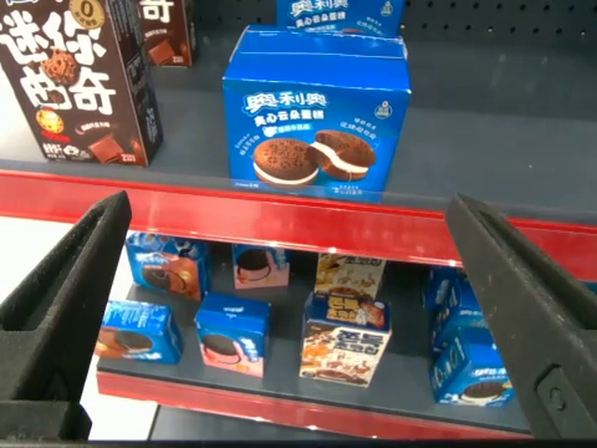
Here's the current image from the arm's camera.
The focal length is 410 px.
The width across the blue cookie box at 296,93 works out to 11.0 centimetres.
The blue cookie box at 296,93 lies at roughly 24.9 centimetres from the camera.
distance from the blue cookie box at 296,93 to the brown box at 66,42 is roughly 16.0 centimetres
